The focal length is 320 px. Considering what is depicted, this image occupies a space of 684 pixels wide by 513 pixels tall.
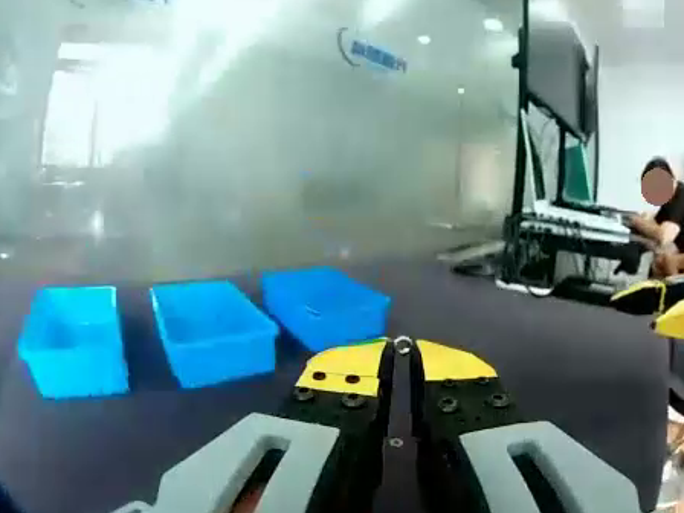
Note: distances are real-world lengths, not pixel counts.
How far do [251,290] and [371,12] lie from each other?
0.723 m

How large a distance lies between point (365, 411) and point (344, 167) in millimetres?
720

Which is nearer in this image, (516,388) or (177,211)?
(516,388)

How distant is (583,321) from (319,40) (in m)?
0.772

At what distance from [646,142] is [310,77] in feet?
11.609

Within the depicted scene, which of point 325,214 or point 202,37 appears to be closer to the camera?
point 202,37

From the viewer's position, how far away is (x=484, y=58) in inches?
39.49

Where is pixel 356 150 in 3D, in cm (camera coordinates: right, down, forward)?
(3.1, -25.5, 75.7)

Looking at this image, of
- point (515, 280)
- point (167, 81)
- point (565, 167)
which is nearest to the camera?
point (167, 81)

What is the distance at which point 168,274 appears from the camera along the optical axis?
1.847 feet

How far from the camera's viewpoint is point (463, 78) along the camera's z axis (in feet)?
3.109

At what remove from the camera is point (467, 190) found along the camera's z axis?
3.575 ft

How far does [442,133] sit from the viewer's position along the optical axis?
3.071ft

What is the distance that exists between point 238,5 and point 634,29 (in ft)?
10.067

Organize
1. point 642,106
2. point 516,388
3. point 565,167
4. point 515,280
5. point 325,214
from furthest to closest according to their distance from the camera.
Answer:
1. point 642,106
2. point 565,167
3. point 325,214
4. point 515,280
5. point 516,388

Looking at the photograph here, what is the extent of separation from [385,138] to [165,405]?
76.6cm

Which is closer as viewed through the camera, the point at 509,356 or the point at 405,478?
the point at 405,478

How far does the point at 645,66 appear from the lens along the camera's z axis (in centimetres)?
178.5

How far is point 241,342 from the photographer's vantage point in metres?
0.299

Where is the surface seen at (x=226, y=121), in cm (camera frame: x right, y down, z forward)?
(-23.0, -24.4, 55.6)

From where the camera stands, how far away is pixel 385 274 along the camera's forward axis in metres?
0.695

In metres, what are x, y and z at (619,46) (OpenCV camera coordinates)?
(2.504, -1.880, 1.679)

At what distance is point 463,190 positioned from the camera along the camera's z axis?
1068 mm
